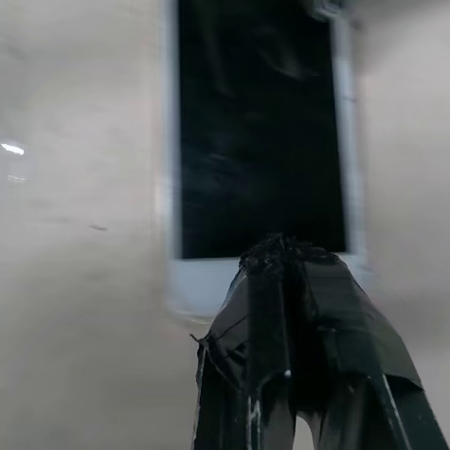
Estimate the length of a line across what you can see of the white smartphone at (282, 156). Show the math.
Physical size ≈ 5.9 cm
Edge pixels: (164, 160), (356, 154)
Apparent size = √((356 - 164)² + (160 - 154)²) = 192 px
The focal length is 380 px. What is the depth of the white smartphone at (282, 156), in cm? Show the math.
Depth = focal length · physical size / apparent size = 380 · 5.9 / 192 = 11.7 cm
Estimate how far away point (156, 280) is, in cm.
11.1
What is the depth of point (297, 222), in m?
0.112
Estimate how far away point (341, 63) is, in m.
0.119
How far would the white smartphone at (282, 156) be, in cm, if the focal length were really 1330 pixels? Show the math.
Depth = focal length · physical size / apparent size = 1330 · 5.9 / 192 = 40.9 cm
